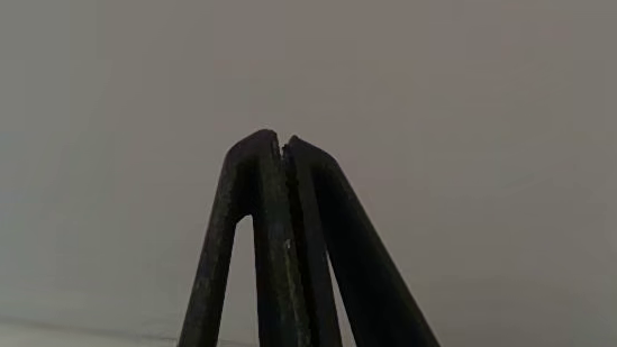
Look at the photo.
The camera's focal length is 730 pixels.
The distance of the surface at x=169, y=136 from the surface at x=477, y=327 is about 395 mm.
The camera sees the surface at x=477, y=327 at a depth of 766 mm.
The surface at x=504, y=52 and the surface at x=54, y=102 are 315 mm apart.
The range from the camera to the surface at x=169, y=136 is 551 mm.
Depth-wise, of the surface at x=54, y=102 and the surface at x=98, y=343, the nearer is the surface at x=54, y=102.
The range from the camera to the surface at x=48, y=0 is 453 mm.
Seen from the camera, the surface at x=561, y=286 lies at a depth of 695 mm.
